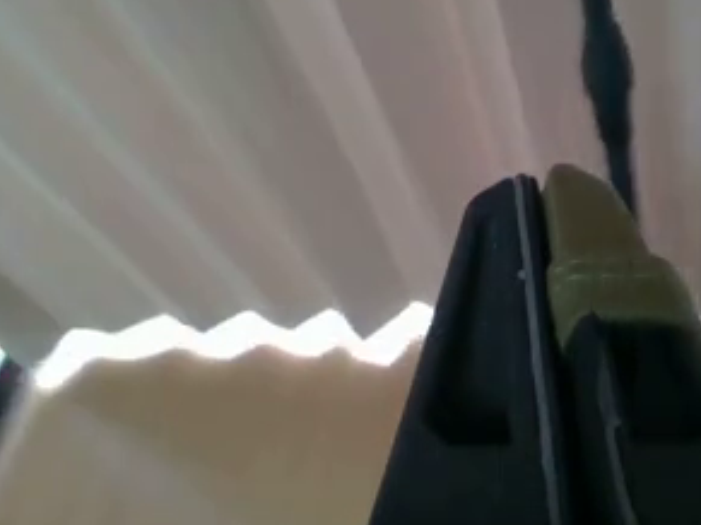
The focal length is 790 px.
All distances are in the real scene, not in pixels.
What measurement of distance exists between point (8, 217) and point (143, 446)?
47.2 cm

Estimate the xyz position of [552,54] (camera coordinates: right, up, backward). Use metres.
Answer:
(0.216, 0.222, -0.806)

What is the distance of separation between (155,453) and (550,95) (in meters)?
0.989

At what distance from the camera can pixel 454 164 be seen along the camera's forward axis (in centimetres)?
99.9

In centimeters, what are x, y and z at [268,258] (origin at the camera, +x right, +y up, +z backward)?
(-12.1, 0.6, -126.2)

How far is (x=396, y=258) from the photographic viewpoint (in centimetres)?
120.3

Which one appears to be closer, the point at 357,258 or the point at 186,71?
the point at 186,71

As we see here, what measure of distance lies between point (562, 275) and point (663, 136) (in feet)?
2.854

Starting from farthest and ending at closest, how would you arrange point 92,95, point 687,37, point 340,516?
1. point 340,516
2. point 92,95
3. point 687,37

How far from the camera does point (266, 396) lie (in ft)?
4.753

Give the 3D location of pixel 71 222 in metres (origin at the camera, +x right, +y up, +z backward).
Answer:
(-0.415, 0.062, -1.270)

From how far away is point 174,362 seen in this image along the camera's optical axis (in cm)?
157.8

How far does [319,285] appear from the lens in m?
1.298

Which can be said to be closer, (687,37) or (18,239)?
(687,37)

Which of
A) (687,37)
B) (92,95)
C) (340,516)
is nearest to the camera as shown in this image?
(687,37)

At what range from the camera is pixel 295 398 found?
1.422 meters

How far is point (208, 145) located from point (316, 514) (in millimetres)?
613

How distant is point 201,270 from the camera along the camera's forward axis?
1.328 m

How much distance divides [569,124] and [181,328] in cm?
90.1

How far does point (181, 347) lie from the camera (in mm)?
1586

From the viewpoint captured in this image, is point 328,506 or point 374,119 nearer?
point 374,119

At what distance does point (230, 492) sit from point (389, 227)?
0.552 m

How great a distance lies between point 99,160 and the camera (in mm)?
1114
